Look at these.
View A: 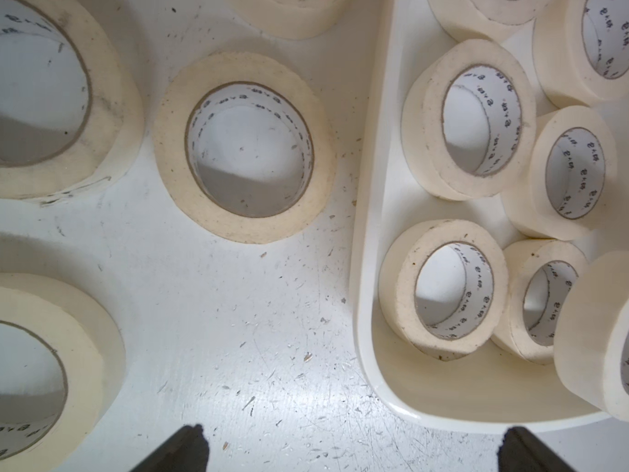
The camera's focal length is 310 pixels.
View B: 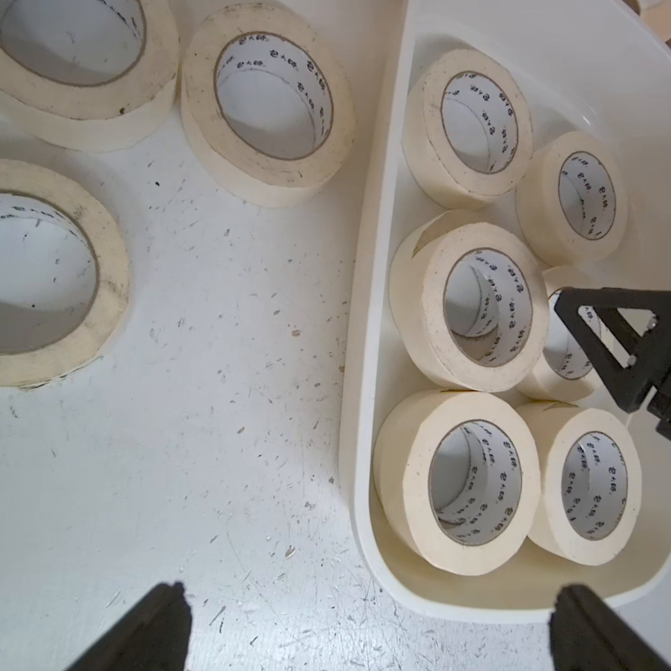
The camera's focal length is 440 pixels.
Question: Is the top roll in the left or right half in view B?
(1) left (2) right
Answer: 2

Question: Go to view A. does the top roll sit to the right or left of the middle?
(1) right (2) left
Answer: 1

